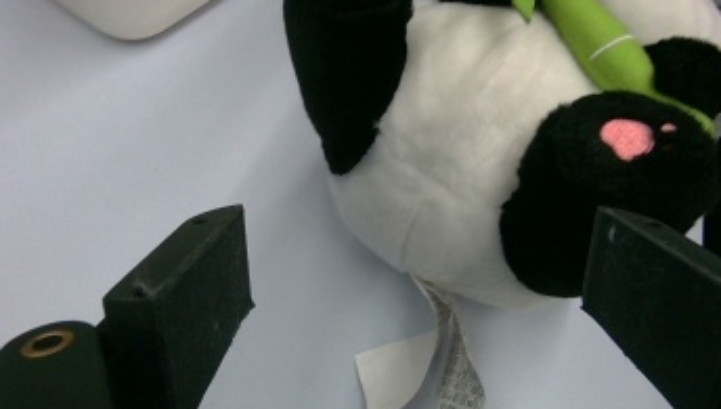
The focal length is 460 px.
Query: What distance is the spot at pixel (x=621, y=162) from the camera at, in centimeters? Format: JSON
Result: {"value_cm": 11.2}
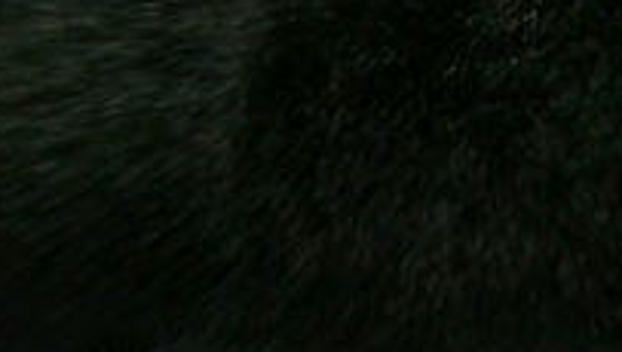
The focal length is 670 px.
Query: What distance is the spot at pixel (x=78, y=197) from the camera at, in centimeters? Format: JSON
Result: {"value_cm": 6.5}
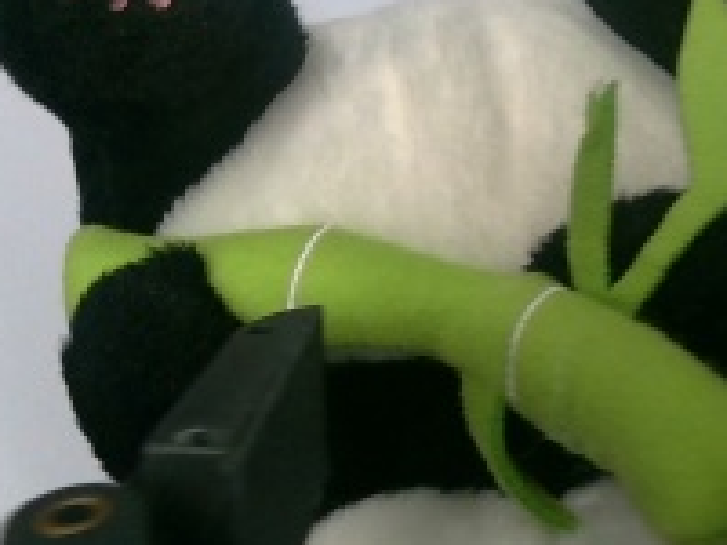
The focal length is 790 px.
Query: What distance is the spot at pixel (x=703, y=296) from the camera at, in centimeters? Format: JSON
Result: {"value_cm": 11.7}
